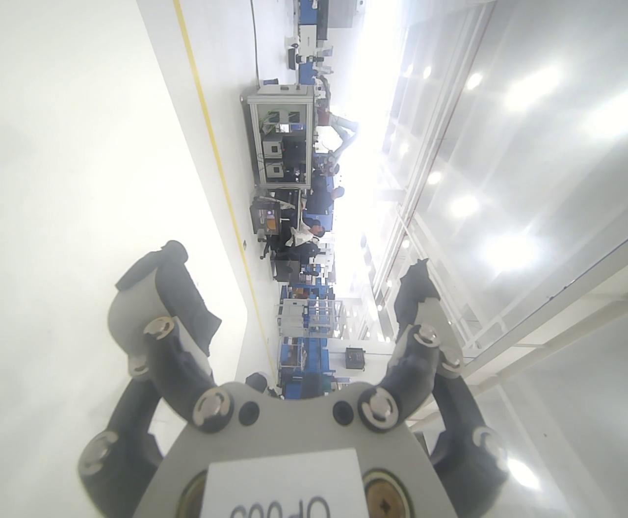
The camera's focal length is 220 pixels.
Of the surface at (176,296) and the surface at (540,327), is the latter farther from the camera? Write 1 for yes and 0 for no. 1
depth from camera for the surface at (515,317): Roughly 2.96 metres.
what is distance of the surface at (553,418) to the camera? Roughly 3.32 metres.
